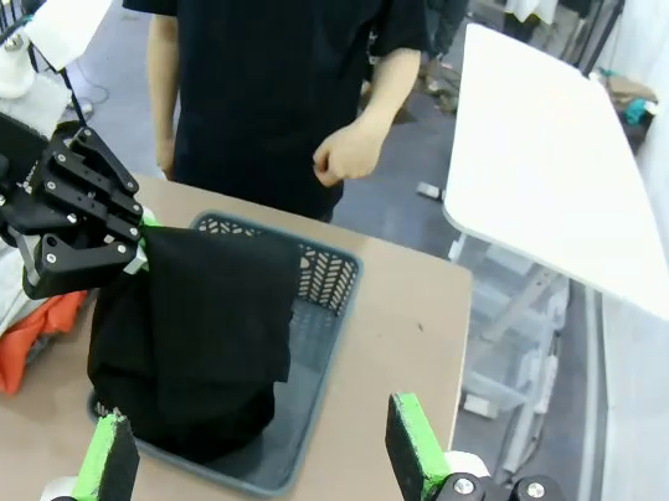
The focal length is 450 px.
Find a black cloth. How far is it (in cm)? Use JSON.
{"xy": [190, 354], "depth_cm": 28.1}
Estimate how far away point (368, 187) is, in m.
2.054
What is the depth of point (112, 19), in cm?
301.8
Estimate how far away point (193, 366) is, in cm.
28.4
